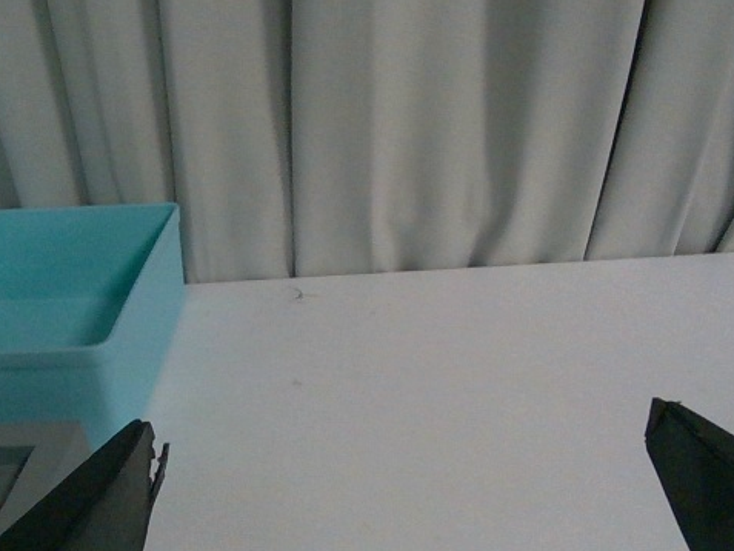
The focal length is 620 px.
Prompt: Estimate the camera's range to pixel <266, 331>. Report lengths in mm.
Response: About 578 mm.

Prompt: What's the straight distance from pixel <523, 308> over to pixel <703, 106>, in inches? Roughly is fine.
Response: About 10 in.

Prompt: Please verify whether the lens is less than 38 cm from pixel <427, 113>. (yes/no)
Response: no

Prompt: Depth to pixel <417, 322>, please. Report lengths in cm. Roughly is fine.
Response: I'd estimate 59 cm.

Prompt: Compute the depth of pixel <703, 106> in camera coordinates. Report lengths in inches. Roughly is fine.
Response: Estimated at 23 in.

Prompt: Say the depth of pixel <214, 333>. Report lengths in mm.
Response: It's 575 mm away.

